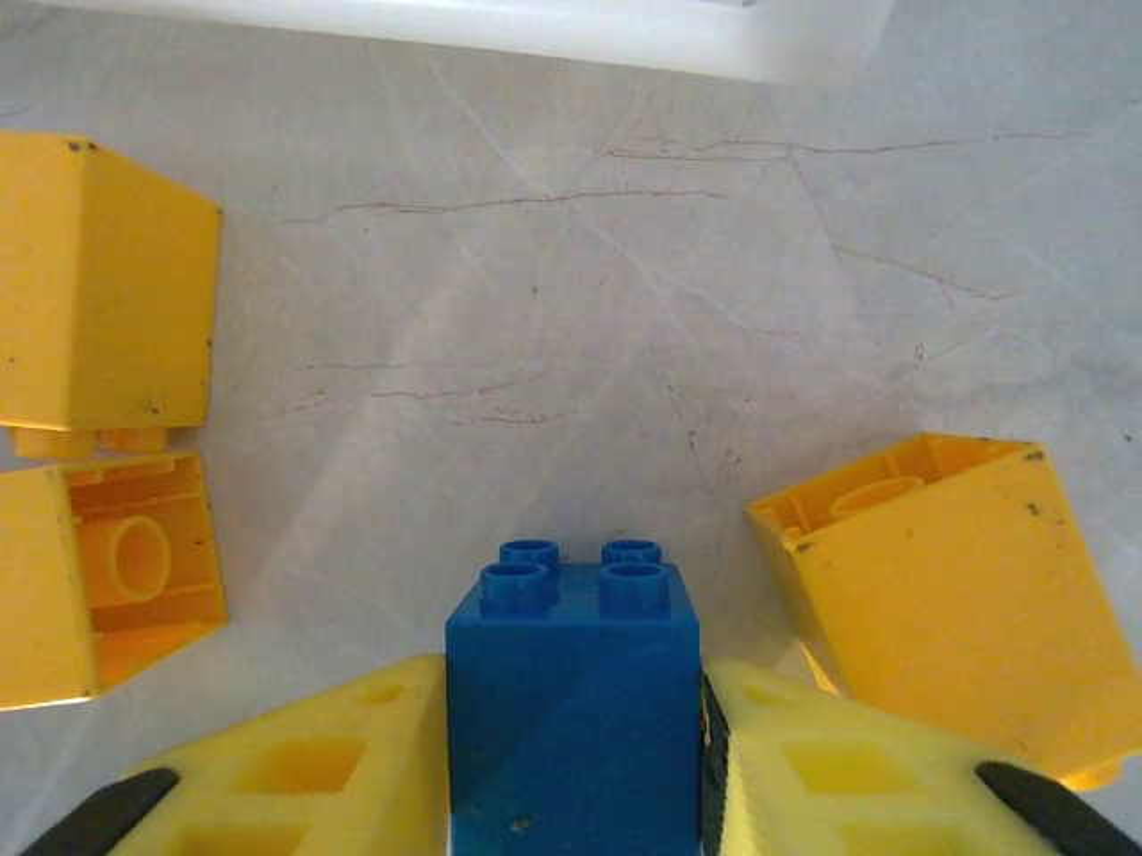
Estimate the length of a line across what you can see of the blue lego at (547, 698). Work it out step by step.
True span ≈ 3.1 cm
Opposite edges: (448, 698), (698, 698)
Span in the image = 698 - 448 = 250 px
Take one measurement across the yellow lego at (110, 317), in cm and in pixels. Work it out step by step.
True span ≈ 4.2 cm
Opposite edges: (110, 152), (110, 448)
Span in the image = 448 - 152 = 296 px
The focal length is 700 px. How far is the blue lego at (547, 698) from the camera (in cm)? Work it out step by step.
Distance from the camera = focal length * true span / span in the image = 700 * 3.1 / 250 = 8.7 cm
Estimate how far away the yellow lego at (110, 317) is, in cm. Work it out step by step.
Distance from the camera = focal length * true span / span in the image = 700 * 4.2 / 296 = 9.9 cm
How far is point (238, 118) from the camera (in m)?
0.120
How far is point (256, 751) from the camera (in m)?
0.068
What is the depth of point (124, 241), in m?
0.098
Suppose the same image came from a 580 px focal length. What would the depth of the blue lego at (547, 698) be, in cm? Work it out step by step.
Distance from the camera = focal length * true span / span in the image = 580 * 3.1 / 250 = 7.2 cm
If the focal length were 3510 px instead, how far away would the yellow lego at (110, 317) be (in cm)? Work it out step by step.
Distance from the camera = focal length * true span / span in the image = 3510 * 4.2 / 296 = 49.8 cm
